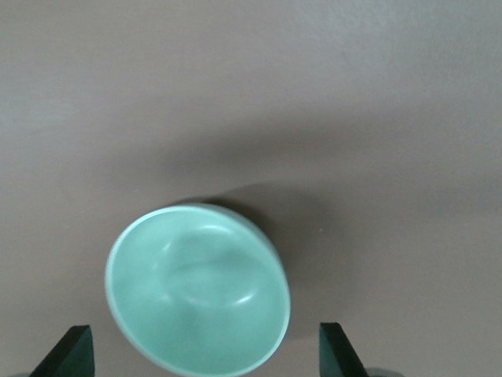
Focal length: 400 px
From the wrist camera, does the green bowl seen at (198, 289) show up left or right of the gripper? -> left
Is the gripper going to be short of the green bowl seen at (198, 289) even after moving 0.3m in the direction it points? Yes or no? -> no
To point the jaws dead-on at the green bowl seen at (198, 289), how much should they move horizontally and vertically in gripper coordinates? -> 0.016m to the left, 0.043m down
